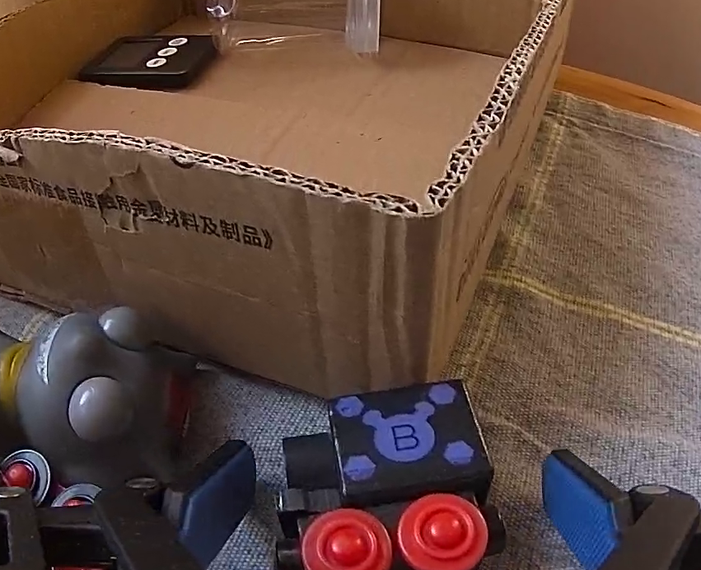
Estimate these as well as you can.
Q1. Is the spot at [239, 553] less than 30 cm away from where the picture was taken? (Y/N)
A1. Y

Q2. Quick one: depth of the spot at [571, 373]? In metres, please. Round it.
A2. 0.19 m

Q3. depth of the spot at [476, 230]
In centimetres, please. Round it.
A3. 16 cm

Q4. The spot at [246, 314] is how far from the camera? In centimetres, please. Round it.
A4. 16 cm

